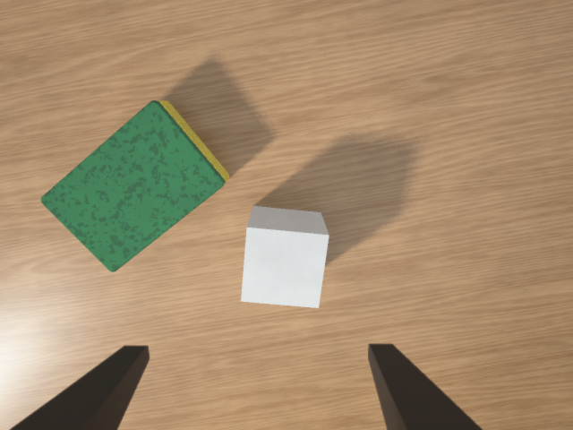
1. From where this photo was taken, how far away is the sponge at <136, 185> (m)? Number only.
0.257
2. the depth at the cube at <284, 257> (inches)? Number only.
9.7
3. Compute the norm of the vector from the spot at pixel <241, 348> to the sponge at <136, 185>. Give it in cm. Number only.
16.9
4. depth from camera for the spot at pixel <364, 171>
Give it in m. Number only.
0.287
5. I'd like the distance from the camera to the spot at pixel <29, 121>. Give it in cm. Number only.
27.3
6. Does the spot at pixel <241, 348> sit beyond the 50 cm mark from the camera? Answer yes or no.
no
